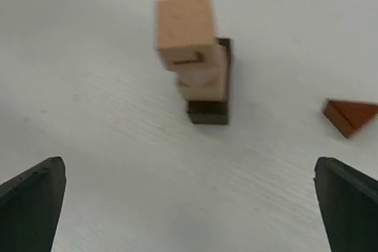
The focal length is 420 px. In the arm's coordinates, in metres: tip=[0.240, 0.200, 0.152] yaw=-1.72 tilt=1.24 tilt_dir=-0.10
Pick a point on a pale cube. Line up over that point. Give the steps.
Pale cube: pixel (186, 29)
Where the gripper would land: (227, 211)
Offset right in the image ≈ -0.009 m
Offset up in the image ≈ 0.075 m
Image right, in the arm's axes = (cos(yaw), sin(yaw)) = (cos(-1.72), sin(-1.72)) = (-0.149, -0.989)
Image up, in the arm's axes = (-sin(yaw), cos(yaw)) = (0.989, -0.149)
Move = offset right · image right + offset up · image up = -0.009 · (-0.149, -0.989) + 0.075 · (0.989, -0.149) = (0.076, -0.002) m
Goal = tip + move = (0.240, 0.200) + (0.076, -0.002) = (0.316, 0.198) m
Distance to move = √(0.076² + (-0.002)²) = 0.076 m
Lined up before moving (within 0.02 m)? 0.076 ≥ 0.02, so no
